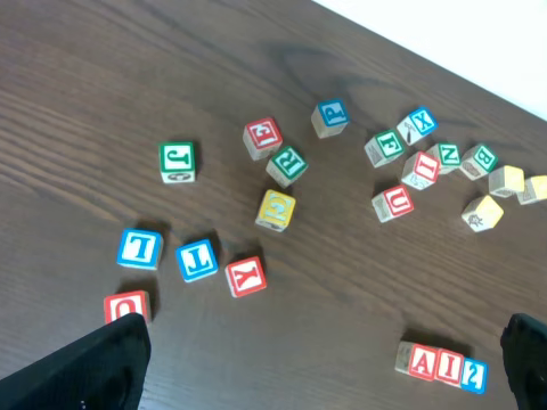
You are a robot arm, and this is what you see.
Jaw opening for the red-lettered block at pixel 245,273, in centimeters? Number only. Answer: 3.1
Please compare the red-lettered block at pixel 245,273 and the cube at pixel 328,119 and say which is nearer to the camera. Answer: red-lettered block
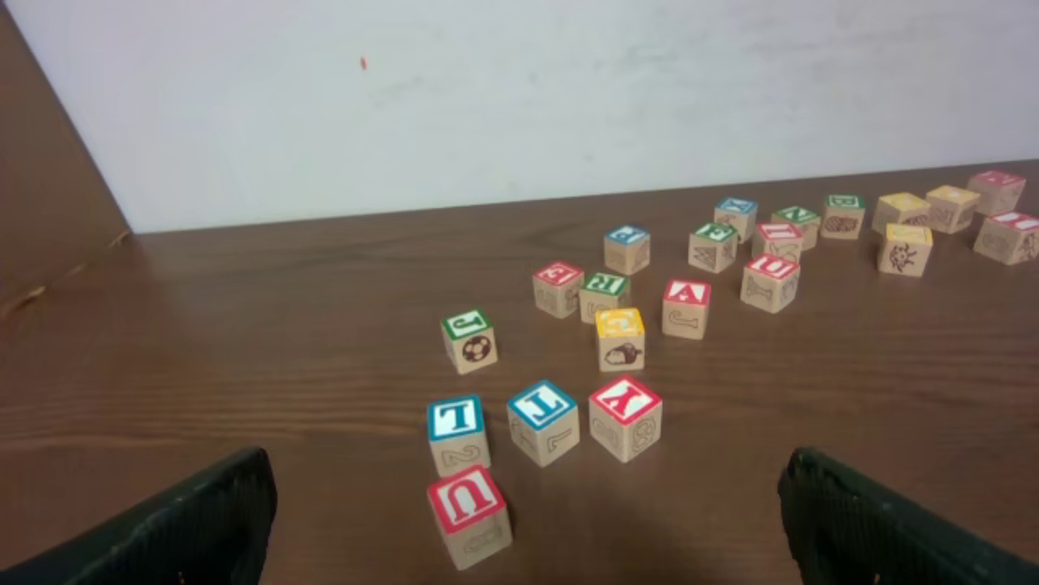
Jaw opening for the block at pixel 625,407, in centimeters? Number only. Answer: 4.1
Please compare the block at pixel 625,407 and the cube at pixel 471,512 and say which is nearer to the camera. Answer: cube
